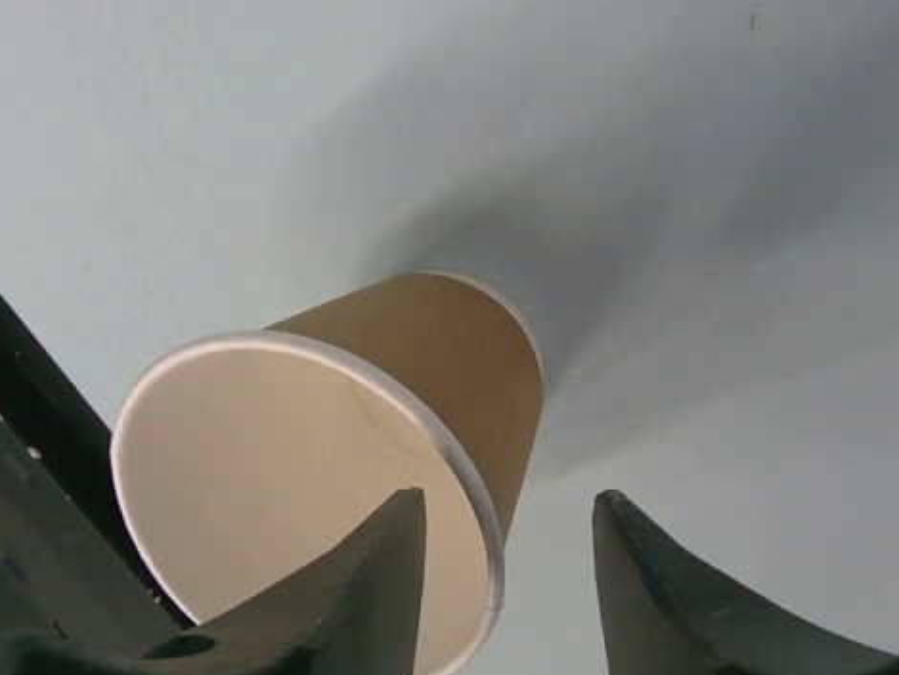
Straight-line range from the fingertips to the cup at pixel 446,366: 3.1 centimeters.
